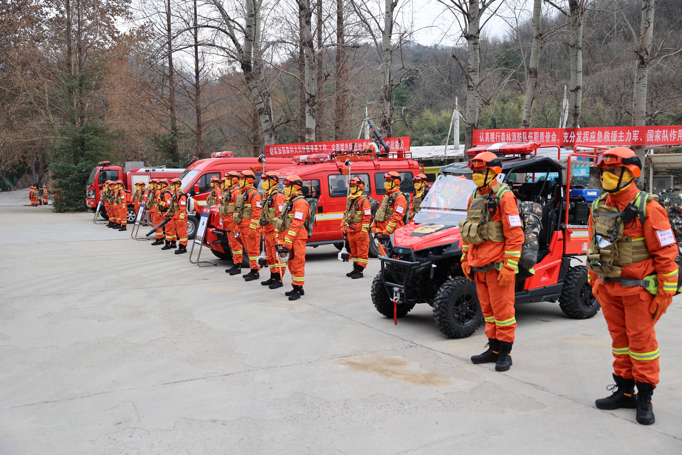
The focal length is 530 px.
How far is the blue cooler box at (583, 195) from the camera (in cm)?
757.8
